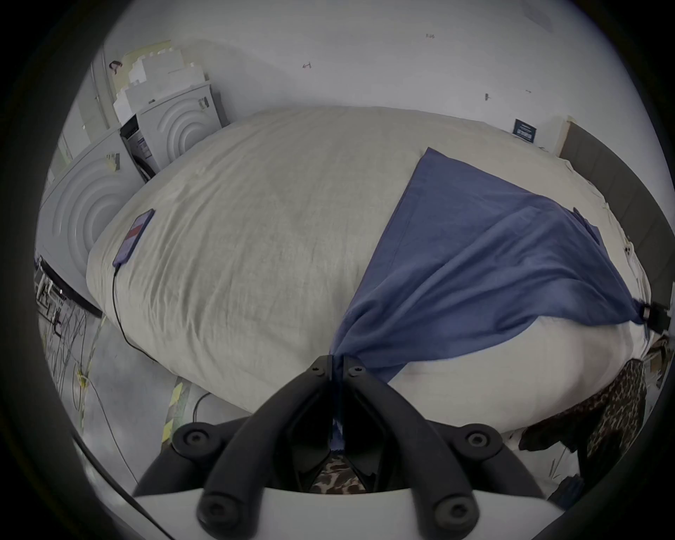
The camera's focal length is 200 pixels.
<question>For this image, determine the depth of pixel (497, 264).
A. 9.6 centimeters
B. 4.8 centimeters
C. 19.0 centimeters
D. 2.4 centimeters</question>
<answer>C</answer>
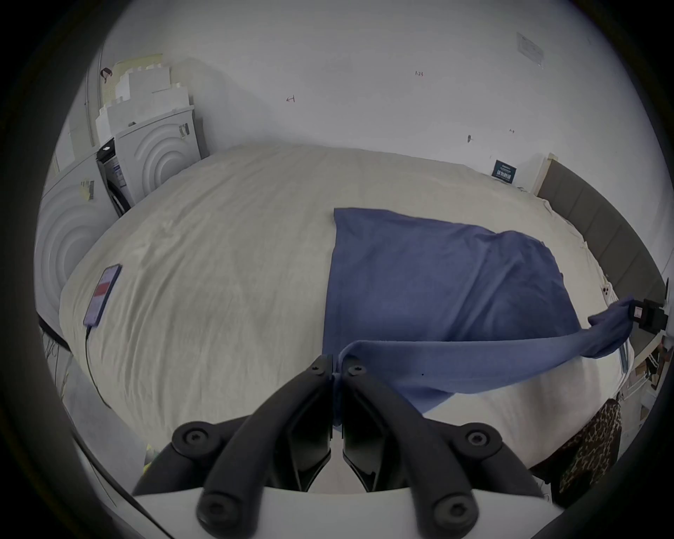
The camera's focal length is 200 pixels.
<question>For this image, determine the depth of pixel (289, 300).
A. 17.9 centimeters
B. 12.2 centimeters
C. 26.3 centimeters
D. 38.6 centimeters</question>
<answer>C</answer>
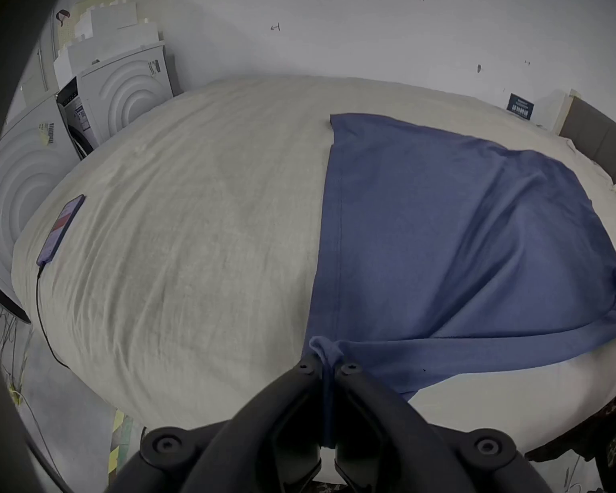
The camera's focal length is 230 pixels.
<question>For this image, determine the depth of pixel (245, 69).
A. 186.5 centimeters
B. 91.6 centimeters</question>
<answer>B</answer>
